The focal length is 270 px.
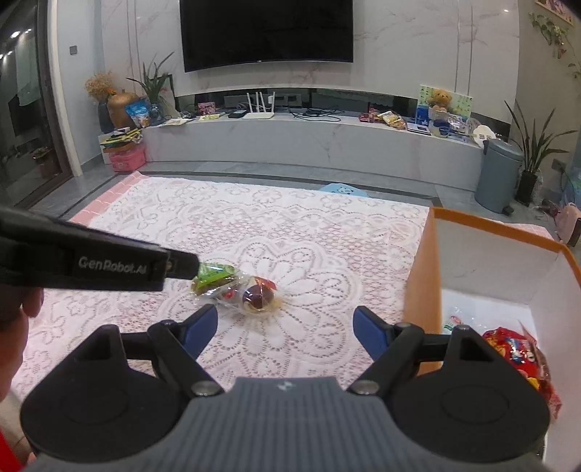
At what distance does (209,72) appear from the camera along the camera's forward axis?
1699 millimetres

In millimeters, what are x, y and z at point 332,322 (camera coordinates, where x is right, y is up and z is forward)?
(53, -88, 298)

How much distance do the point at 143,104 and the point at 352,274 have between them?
2314 mm

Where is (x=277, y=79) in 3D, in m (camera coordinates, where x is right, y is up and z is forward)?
(-0.052, 1.149, 1.636)

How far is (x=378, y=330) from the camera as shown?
0.104 meters

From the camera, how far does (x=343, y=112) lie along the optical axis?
1.701 m

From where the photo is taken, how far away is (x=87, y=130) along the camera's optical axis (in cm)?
201.2

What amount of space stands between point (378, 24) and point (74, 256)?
74.77 inches

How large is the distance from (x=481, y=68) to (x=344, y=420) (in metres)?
2.056

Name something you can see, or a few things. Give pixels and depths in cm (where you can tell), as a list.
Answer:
- orange box [417, 286]
- dark red sweet [259, 294]: 29.7 cm
- green pack [214, 273]: 30.5 cm
- blue stool [339, 189]

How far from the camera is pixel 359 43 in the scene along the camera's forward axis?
1326 millimetres

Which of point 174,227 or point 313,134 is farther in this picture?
point 313,134

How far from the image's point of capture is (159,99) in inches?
72.09

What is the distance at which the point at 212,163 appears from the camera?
185.3 cm

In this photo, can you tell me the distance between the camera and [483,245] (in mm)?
265

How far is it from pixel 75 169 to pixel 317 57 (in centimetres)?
240.6

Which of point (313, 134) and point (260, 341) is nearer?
point (260, 341)

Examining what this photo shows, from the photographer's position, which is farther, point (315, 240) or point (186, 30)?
point (186, 30)
